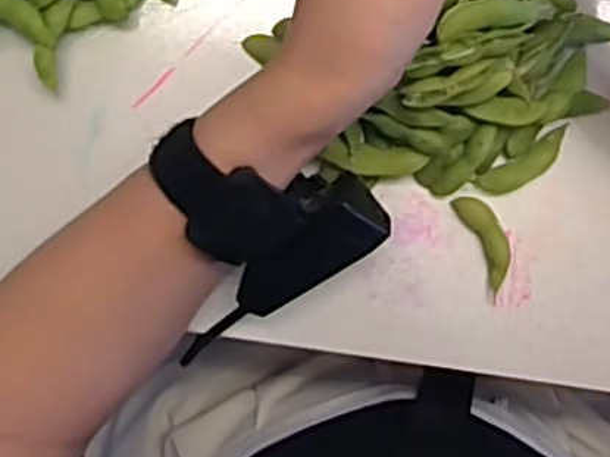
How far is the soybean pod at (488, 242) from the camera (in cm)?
39.9
